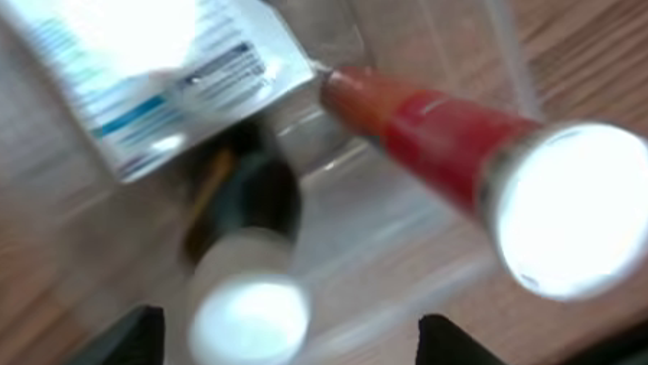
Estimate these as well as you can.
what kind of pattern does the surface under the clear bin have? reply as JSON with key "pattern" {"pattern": "wood grain"}
How far into the scene is the white labelled box seen at x=136, y=26, counting from the camera? Depth: 15.0 cm.
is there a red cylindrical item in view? yes, on the right
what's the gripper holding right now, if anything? nothing, the fingers are open
